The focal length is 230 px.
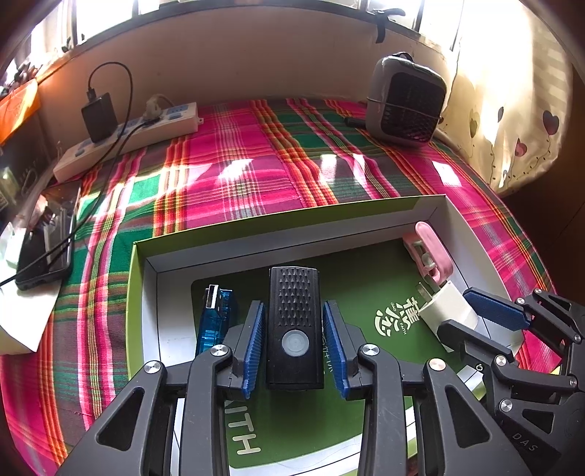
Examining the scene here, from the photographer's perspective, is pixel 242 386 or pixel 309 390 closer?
pixel 242 386

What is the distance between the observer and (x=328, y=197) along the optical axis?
198 mm

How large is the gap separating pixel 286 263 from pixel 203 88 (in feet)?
1.205

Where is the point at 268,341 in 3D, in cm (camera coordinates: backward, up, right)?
(-10.1, -4.4, -1.1)

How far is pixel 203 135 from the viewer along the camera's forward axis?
0.254 meters

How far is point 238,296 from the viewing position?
0.441ft

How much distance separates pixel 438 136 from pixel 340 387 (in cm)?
48.6

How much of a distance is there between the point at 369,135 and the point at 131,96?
361 millimetres

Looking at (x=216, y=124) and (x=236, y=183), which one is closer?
(x=236, y=183)

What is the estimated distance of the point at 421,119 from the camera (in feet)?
0.809

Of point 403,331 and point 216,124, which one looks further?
point 216,124

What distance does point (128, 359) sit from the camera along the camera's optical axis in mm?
73

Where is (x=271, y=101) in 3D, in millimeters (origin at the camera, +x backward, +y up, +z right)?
(-341, 262, -37)

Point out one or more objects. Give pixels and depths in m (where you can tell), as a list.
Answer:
- pink clip [431, 253]: 0.138 m
- blue USB adapter [214, 319]: 0.103 m
- phone [44, 249]
- white power strip [131, 144]: 0.226 m
- shallow green-and-white box [143, 293]: 0.108 m
- grey fan heater [406, 99]: 0.225 m

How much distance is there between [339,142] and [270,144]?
8.9 cm

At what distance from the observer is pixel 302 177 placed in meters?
0.209

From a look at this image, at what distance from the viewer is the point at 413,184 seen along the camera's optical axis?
23.0cm

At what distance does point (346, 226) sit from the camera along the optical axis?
0.508 ft
